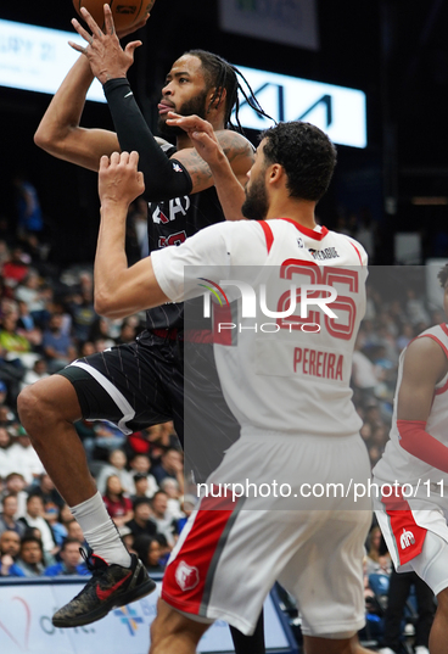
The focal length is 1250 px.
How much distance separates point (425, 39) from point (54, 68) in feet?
28.2

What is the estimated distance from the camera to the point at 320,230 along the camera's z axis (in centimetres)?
402

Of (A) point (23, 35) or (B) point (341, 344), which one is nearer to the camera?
(B) point (341, 344)

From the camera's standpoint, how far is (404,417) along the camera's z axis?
5605mm

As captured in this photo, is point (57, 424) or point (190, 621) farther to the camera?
point (57, 424)

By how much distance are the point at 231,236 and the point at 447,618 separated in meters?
2.44

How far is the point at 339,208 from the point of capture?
2666 centimetres

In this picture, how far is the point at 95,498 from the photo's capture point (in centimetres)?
485

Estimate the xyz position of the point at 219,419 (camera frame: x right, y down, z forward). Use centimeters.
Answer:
(-2, 35, 474)

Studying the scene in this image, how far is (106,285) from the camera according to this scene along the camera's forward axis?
379cm

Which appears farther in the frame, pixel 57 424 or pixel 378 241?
pixel 378 241

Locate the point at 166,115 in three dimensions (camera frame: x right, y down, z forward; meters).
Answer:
(-0.22, -0.80, 4.76)

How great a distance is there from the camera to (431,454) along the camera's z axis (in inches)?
216

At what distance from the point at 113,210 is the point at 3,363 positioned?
12014 millimetres

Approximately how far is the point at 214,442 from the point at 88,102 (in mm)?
18006

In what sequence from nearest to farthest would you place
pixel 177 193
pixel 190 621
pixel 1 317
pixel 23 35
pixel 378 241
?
pixel 190 621
pixel 177 193
pixel 1 317
pixel 23 35
pixel 378 241

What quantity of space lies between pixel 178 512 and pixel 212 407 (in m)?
8.97

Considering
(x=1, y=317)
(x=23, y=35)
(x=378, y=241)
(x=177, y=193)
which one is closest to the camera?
(x=177, y=193)

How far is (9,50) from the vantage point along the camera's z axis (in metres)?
20.7

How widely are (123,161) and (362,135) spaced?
75.7 feet

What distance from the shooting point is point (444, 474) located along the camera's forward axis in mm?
5653

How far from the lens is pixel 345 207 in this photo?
89.0ft

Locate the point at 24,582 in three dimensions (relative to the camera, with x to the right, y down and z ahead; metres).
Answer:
(-1.78, 2.28, 11.07)
